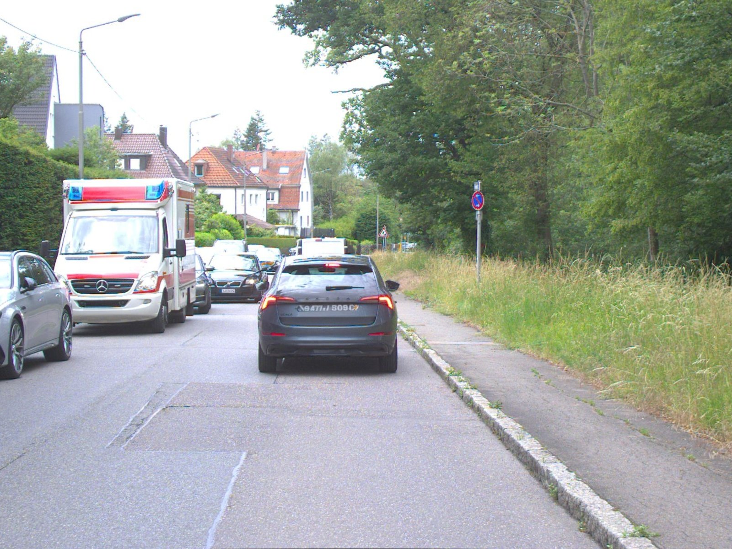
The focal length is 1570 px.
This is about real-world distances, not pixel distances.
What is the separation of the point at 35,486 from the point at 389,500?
2.29m

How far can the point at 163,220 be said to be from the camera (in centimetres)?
2932

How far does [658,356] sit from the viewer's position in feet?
52.3

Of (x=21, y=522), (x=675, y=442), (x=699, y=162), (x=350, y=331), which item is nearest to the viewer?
(x=21, y=522)

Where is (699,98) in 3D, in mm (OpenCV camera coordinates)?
(5625, -2957, 26546)

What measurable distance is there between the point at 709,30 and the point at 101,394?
15.3m

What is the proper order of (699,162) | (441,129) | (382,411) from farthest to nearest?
1. (441,129)
2. (699,162)
3. (382,411)

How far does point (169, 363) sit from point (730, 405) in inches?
399

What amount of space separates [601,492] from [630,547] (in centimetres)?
171

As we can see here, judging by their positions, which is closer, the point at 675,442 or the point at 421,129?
the point at 675,442

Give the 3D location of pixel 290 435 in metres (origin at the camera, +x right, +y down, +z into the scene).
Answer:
(-0.62, 1.31, 12.86)

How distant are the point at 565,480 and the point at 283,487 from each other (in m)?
1.81

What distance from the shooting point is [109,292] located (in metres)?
27.1

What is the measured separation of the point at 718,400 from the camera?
1239cm

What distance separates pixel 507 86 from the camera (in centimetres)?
4239

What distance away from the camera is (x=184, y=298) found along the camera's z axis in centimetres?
2913

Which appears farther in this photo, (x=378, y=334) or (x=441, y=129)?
(x=441, y=129)

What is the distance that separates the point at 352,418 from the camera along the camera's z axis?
1423 cm

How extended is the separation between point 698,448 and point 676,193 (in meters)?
16.7

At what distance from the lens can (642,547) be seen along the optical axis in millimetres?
7652

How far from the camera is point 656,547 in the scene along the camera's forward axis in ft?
25.0

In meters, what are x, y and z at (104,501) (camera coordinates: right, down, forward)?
(-1.58, 1.36, 9.45)

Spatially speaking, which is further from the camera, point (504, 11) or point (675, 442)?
point (504, 11)
